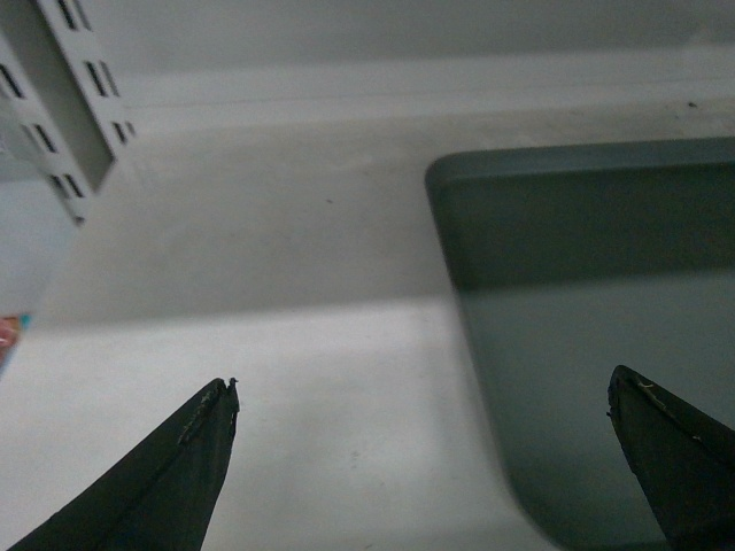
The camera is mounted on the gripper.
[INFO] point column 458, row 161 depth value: 321mm
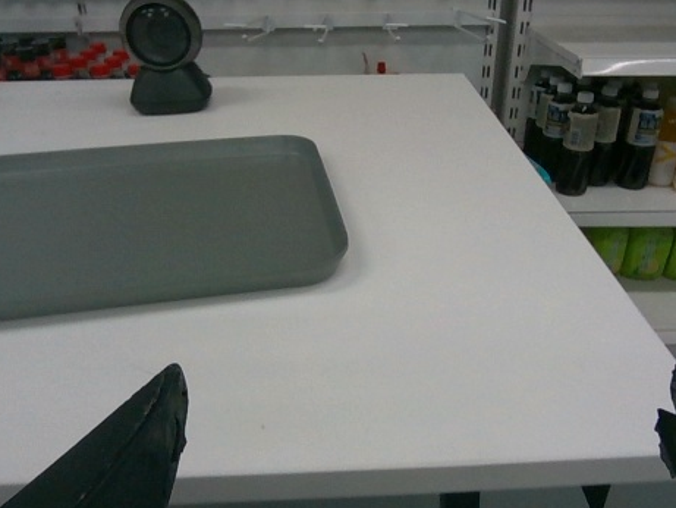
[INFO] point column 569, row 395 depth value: 305mm
